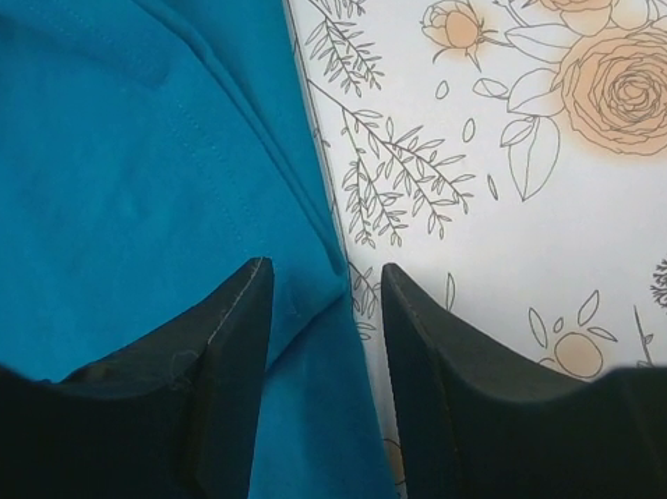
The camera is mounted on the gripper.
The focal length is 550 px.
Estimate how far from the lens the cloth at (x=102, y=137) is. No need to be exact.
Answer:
Around 19 cm.
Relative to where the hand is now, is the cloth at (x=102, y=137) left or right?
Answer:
From what I can see, left.
